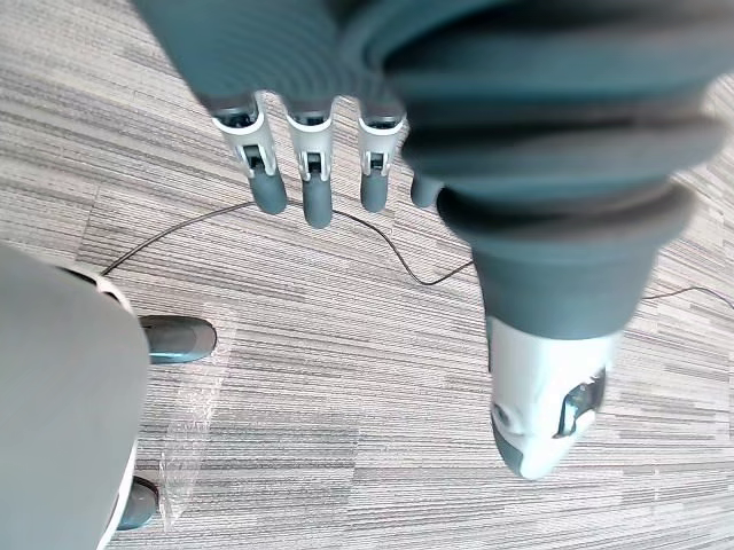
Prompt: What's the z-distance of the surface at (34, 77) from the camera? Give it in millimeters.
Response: 471

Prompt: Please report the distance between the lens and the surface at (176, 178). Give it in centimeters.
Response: 53.9

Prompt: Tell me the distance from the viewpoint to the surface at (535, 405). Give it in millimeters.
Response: 86

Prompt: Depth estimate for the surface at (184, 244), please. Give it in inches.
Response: 21.3

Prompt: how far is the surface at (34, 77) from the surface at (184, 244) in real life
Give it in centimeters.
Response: 28.6

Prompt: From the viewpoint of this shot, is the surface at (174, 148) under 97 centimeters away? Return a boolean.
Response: true

